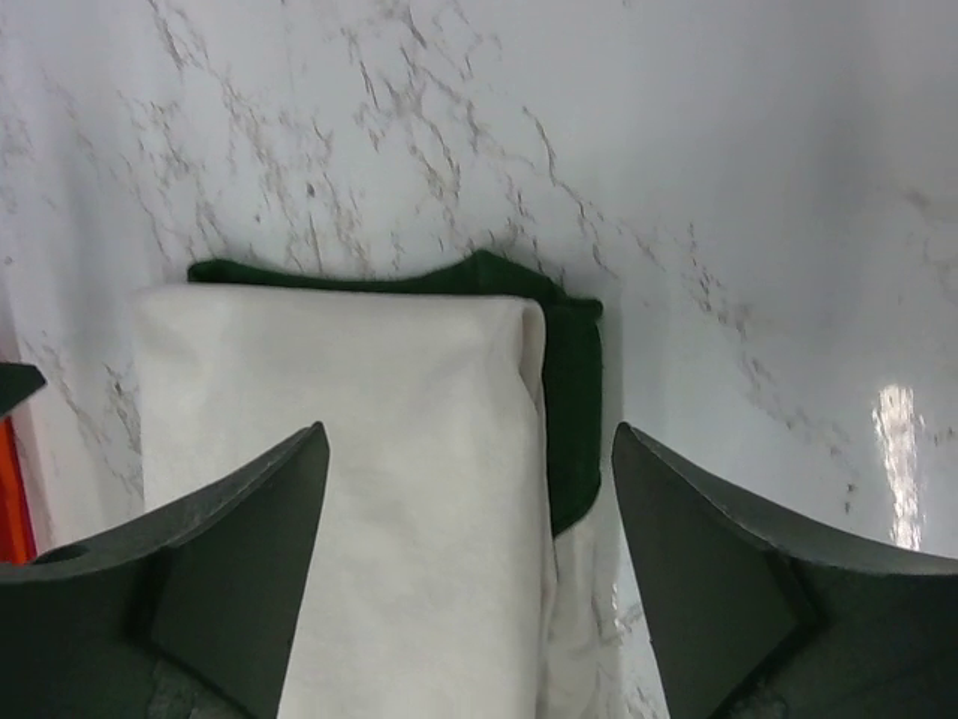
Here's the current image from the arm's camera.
### For alignment with the green fabric at pixel column 574, row 345, is a rightward move of the end effector required? Return JSON.
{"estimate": true}

### Depth estimate for the green fabric at pixel column 574, row 345, please. In millimetres, please. Return JSON.
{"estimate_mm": 199}

